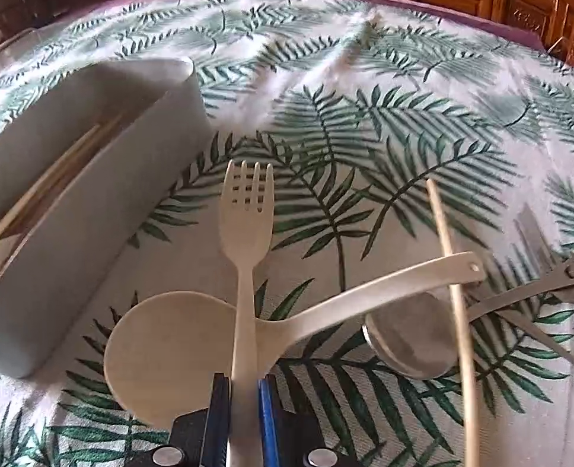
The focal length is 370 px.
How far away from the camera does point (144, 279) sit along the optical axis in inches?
6.60

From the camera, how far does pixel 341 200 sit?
0.643ft

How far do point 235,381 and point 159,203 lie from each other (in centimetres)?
12.3

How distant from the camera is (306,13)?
422 mm

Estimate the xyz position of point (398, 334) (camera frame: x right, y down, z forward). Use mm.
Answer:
(47, 40, 141)

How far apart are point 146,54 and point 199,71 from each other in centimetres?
10.9

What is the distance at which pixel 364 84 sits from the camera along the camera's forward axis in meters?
0.282

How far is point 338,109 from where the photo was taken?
0.254 meters

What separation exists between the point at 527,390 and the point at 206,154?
0.221 m

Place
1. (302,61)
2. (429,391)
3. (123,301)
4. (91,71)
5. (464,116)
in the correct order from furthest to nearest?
1. (302,61)
2. (464,116)
3. (91,71)
4. (123,301)
5. (429,391)

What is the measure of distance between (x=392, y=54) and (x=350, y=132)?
0.530 feet

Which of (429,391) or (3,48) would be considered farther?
(3,48)

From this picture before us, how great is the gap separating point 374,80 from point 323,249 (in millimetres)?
188

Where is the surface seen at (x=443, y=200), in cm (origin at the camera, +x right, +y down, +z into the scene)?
(8.9, -2.1, 19.5)

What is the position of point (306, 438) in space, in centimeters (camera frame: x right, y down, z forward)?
(0.6, 5.1, 8.2)

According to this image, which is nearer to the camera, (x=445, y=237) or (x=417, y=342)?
(x=417, y=342)

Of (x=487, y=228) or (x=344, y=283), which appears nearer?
(x=344, y=283)

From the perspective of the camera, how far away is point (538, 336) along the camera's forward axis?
0.142m

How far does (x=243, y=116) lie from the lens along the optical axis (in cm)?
25.4

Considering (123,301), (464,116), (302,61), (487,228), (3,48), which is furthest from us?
(3,48)

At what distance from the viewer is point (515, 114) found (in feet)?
0.873

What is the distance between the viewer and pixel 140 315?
0.129 m

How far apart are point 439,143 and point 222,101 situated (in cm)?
16.2
